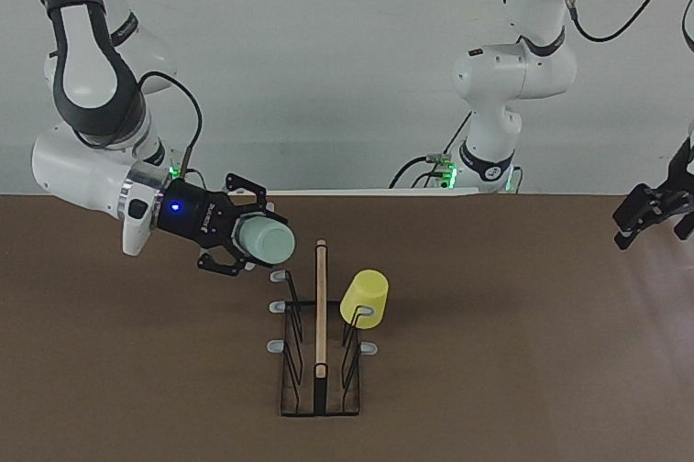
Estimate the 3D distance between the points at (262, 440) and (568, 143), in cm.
160.5
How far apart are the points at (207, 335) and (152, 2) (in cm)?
100.6
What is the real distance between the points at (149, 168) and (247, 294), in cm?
37.2
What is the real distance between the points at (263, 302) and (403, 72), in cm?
100.0
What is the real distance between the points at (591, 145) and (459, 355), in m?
1.329
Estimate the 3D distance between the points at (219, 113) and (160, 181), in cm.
111.8
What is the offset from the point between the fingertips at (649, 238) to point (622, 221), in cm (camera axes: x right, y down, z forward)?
-6.7, -1.6, -5.5
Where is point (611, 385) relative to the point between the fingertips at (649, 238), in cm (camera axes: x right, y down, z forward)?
6.7, 23.1, 22.5
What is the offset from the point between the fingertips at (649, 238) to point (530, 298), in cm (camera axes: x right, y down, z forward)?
-3.8, 7.8, 32.6
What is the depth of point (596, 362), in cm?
101.1
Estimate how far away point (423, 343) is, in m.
1.032
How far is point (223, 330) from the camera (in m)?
1.042
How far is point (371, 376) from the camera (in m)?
0.991
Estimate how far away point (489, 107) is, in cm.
116.6
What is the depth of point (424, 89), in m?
1.754
